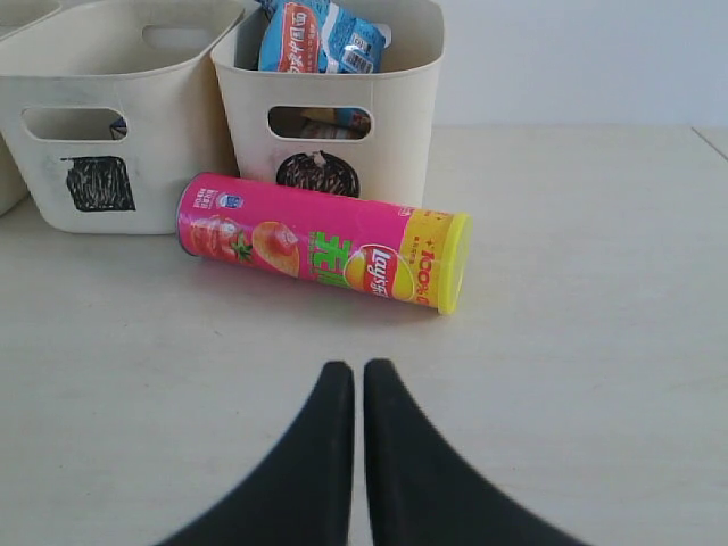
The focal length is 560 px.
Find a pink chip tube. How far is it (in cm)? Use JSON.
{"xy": [325, 241], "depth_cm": 38.3}
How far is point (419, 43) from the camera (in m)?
0.573
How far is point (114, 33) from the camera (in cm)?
58.9
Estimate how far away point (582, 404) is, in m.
0.334
